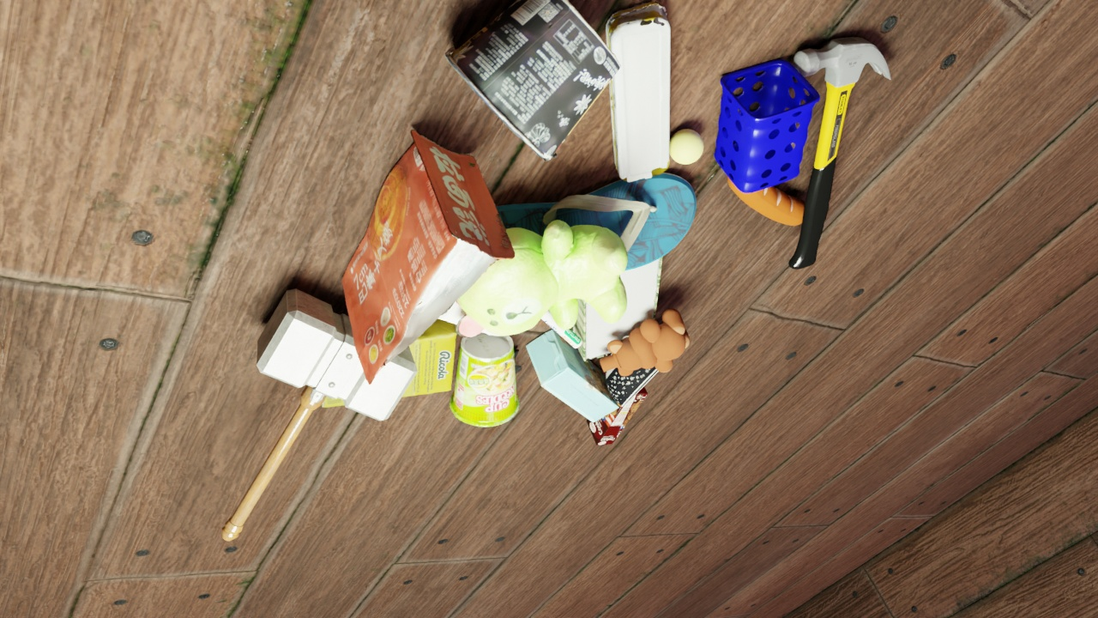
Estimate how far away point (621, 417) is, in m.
1.287
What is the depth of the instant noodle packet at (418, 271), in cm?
81.8
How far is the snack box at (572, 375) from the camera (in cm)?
117.2
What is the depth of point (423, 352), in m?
1.002
